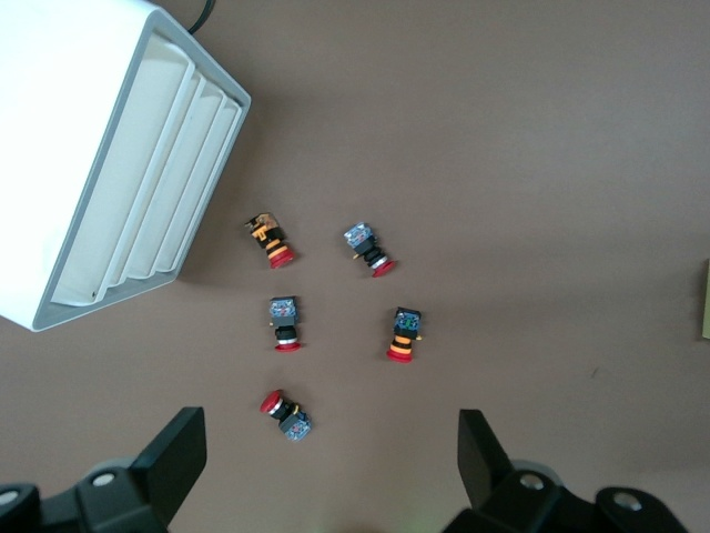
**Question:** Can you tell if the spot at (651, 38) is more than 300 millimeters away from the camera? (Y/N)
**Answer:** Y.

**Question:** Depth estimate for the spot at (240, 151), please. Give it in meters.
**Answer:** Looks like 0.609 meters.

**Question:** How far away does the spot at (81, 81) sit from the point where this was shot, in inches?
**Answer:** Close to 12.8 inches.

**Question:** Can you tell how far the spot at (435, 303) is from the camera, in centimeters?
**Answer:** It's about 63.8 centimeters away.

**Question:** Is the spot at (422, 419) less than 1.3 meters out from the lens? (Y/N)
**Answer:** Y.

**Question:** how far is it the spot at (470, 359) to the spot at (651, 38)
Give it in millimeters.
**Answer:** Around 511 millimeters.

